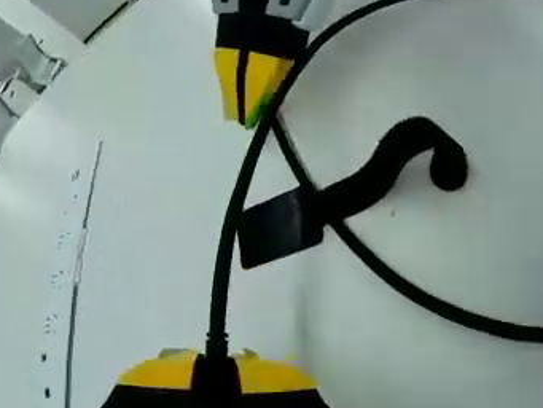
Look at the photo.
**Between the white desk at (x=150, y=278) and point (x=13, y=144), which is nearer the lens?**
white desk at (x=150, y=278)

**I want to know how far point (x=112, y=319) is from the camera. Use inches.**
8.0

**I need the depth offset of point (x=96, y=286) relative to point (x=360, y=282), please. Use inches.**
3.5

**How far is point (x=45, y=172) from me, looking through this camera, in inches?**
15.9

**Depth of point (x=19, y=58) minus depth of point (x=352, y=373), in inches?**
81.0

**What distance separates the white desk at (x=150, y=278) from point (x=96, y=286), in inches?**
2.5

